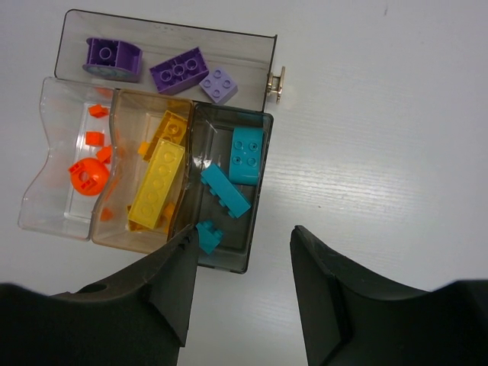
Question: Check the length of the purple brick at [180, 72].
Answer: Lengthwise, the purple brick at [180, 72] comes in at around 6.3 cm.

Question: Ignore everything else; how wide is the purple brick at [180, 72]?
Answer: The physical width of the purple brick at [180, 72] comes out to 3.9 cm.

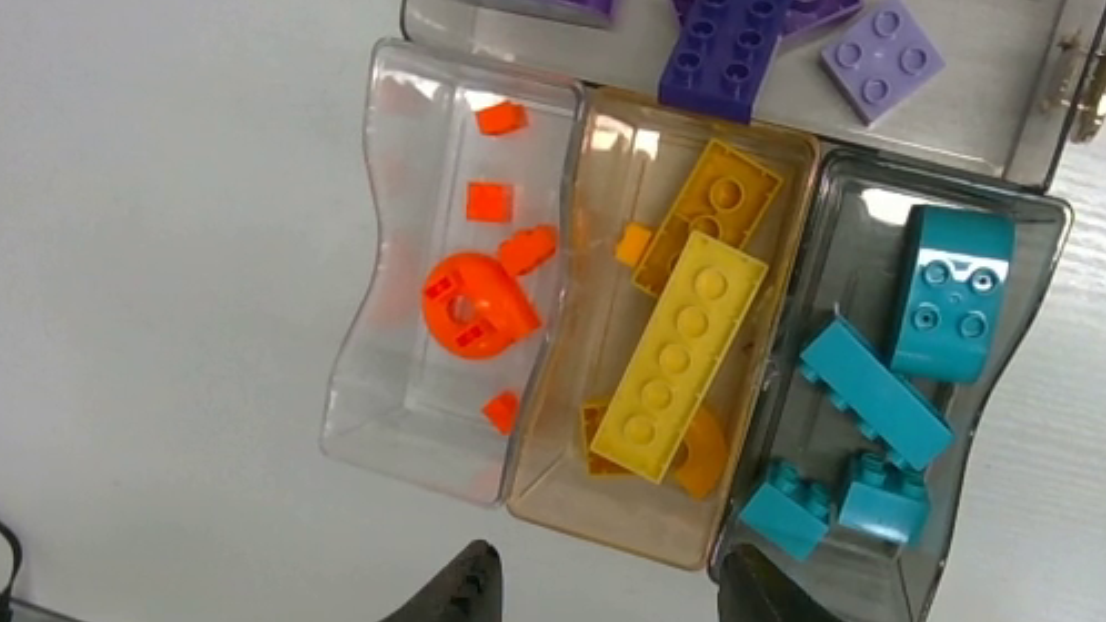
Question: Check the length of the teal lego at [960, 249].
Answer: Lengthwise, the teal lego at [960, 249] comes in at around 6.0 cm.

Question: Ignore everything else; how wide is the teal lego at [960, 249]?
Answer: The physical width of the teal lego at [960, 249] comes out to 3.4 cm.

